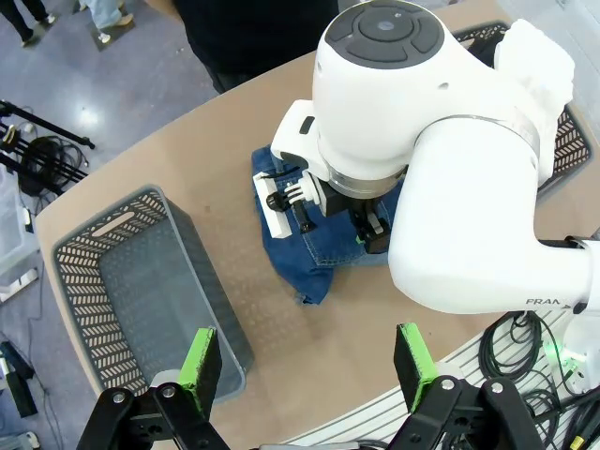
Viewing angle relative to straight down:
9°
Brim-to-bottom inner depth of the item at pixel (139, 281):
4.8 inches
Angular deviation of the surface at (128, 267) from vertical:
89°
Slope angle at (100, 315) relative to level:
89°
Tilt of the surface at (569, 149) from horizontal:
89°
